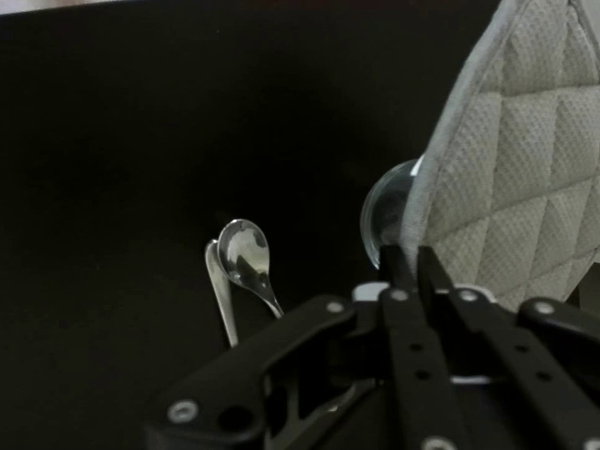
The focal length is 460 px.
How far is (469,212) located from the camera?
192 millimetres

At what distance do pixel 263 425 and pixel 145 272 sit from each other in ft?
0.677

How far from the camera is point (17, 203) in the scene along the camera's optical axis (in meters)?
0.243

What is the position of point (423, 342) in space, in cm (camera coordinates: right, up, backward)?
(2.6, -2.5, -9.7)

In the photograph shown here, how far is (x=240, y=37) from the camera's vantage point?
284 millimetres

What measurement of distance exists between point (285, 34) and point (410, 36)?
0.104m

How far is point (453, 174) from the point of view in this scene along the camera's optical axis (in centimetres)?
17.8

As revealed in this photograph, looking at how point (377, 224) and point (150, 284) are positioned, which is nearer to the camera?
point (150, 284)

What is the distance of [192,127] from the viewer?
27.8 centimetres

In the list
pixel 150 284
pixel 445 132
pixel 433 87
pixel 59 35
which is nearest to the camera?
pixel 445 132

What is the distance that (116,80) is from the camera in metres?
0.257

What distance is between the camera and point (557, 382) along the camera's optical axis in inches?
3.29

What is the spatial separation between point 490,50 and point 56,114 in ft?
0.698

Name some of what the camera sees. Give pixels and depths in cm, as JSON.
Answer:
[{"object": "shiny metal spoon", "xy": [244, 247], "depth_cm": 28.3}]

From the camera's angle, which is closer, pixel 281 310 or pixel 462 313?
pixel 462 313

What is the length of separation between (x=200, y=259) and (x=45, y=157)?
3.97 inches

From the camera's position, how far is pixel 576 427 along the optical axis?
2.78 inches

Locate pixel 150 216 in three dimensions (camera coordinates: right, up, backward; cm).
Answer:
(-8.7, 0.5, -27.4)
